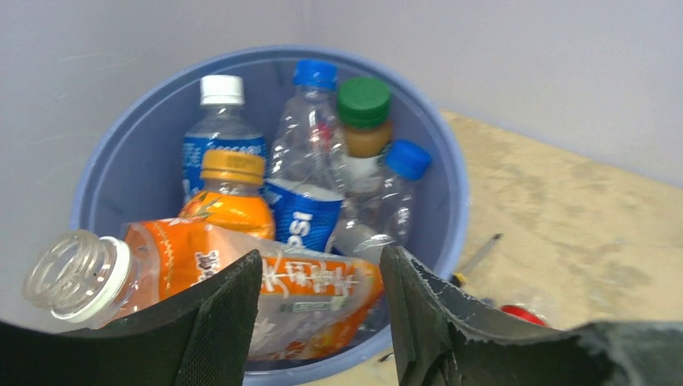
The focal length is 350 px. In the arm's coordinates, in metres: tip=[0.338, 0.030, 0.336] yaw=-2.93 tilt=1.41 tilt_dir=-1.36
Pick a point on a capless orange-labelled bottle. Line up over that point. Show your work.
Capless orange-labelled bottle: pixel (314, 281)
Where the gripper would land: (328, 290)
Offset right in the image ≈ -0.008 m
Offset up in the image ≈ 0.003 m
Image right, in the arm's axes = (cos(yaw), sin(yaw)) = (cos(-2.93), sin(-2.93)) = (-0.978, -0.210)
Image up, in the arm's axes = (-sin(yaw), cos(yaw)) = (0.210, -0.978)
Move = offset right * image right + offset up * image up = -0.008 * (-0.978, -0.210) + 0.003 * (0.210, -0.978) = (0.008, -0.001) m
New position = tip + move = (0.338, 0.030) + (0.008, -0.001) = (0.346, 0.029) m
Length of the move = sqrt(0.008^2 + (-0.001)^2) = 0.008 m
Lined up before the move (within 0.02 m)? 0.008 < 0.02, so yes
